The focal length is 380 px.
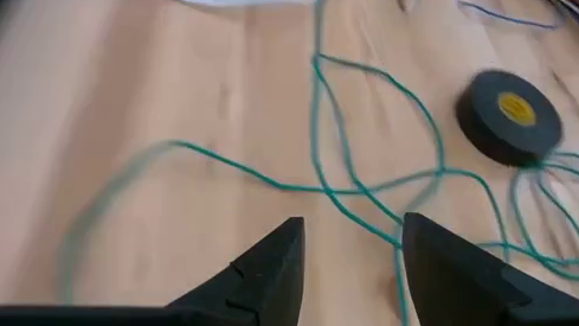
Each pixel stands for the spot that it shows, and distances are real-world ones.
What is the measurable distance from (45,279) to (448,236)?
16.5cm

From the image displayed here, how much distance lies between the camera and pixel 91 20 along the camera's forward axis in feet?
0.818

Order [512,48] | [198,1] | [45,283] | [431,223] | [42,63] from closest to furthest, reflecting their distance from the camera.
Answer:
[431,223], [45,283], [42,63], [198,1], [512,48]

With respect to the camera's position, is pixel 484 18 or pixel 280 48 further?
pixel 484 18

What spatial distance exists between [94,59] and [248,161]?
0.110 metres

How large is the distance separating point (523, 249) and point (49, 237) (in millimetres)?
257

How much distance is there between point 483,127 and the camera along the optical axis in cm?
25.0

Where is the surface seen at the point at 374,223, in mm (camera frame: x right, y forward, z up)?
(49, 213, -34)

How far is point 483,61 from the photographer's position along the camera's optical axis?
317 millimetres

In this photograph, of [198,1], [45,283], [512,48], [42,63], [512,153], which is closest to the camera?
[45,283]

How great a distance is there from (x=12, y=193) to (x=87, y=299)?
0.204 ft

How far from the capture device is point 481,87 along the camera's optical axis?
26.6cm

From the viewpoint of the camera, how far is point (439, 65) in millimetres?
300

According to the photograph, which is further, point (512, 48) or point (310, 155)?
point (512, 48)

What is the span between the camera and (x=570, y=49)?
0.359m

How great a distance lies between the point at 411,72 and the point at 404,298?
0.172 metres

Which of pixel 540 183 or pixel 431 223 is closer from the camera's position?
pixel 431 223

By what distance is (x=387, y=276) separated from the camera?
19.8cm

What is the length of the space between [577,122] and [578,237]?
116 mm

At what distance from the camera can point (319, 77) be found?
265 millimetres

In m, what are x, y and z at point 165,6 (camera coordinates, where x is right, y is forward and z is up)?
(-0.084, 0.270, 0.107)

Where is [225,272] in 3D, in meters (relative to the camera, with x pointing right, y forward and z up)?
(-0.012, 0.072, -0.020)

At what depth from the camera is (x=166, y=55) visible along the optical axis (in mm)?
247
